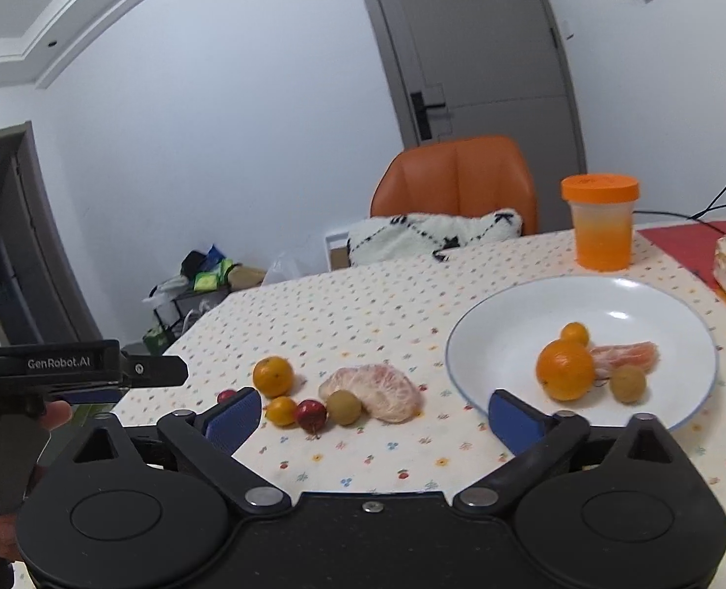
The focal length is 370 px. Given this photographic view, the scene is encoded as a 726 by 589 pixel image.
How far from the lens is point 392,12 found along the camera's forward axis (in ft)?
4.396

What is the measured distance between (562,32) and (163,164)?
2.216 meters

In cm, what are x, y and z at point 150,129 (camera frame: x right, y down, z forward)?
(-124.1, -96.8, 172.8)

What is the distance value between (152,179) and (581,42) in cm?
234.0

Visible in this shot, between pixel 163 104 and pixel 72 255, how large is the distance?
4.318ft

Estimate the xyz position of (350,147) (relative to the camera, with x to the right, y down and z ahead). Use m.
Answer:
(-0.061, -0.704, 1.666)

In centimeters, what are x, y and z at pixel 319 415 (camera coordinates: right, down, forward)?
(-3.3, 9.1, 26.5)

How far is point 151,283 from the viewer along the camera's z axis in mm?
2155

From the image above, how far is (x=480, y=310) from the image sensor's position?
0.989 ft

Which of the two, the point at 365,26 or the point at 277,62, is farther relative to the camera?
the point at 277,62

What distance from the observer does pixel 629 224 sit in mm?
343

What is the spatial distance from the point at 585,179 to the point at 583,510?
1.453ft

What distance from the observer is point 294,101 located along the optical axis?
1598 mm

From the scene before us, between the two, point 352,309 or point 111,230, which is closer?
point 352,309

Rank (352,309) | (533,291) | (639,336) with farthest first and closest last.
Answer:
1. (352,309)
2. (533,291)
3. (639,336)

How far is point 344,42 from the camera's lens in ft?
4.742

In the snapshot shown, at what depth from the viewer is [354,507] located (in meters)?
0.055

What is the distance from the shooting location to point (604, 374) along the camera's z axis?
0.210 meters

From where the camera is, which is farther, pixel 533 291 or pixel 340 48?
pixel 340 48

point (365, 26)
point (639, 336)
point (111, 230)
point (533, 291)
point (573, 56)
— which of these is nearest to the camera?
point (639, 336)

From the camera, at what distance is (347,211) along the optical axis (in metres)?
1.798

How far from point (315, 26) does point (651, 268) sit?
5.783 ft

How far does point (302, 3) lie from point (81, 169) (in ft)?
5.942
